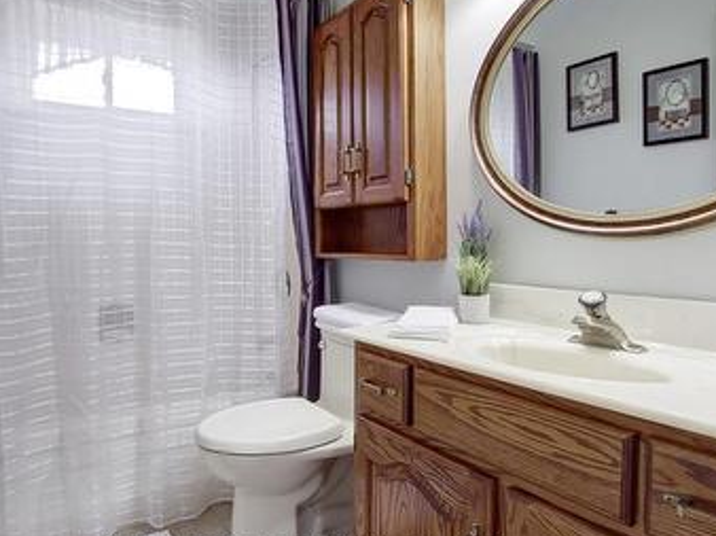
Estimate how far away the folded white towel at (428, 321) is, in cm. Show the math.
Endpoints: (394, 322), (457, 325)
True size ~ 16.6 cm
Apparent size = sqrt((457 - 394)**2 + (325 - 322)**2) = 63 px
Focal length ~ 500 px
Depth = focal length * true size / apparent size = 500 * 16.6 / 63 = 131.7 cm
